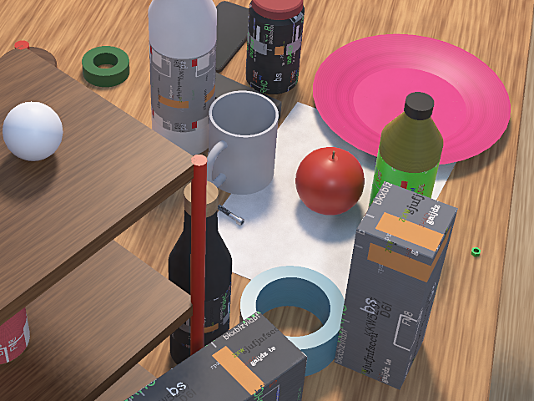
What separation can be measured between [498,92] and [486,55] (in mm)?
99

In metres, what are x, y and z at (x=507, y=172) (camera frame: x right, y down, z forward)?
(0.292, -0.034, 1.320)

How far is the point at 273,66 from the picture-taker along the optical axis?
1.355 meters

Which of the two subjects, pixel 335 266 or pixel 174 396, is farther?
pixel 335 266

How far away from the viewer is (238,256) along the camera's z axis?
120.3 centimetres

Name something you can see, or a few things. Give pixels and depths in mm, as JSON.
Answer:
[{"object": "bolt", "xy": [232, 215], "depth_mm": 1236}]

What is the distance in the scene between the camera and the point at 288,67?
4.471ft

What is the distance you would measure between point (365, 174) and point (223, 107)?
19.0cm

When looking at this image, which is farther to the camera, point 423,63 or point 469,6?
point 469,6

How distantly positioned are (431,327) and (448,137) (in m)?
0.295

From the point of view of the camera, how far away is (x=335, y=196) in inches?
47.49

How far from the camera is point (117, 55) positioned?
1404mm

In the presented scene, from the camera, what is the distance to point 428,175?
1.168 meters

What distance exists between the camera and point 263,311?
1.146 meters

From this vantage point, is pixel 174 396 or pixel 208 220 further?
pixel 208 220

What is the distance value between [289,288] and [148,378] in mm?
177

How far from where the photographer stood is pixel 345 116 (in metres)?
1.358

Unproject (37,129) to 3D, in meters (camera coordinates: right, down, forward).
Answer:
(-0.162, -0.050, 0.768)
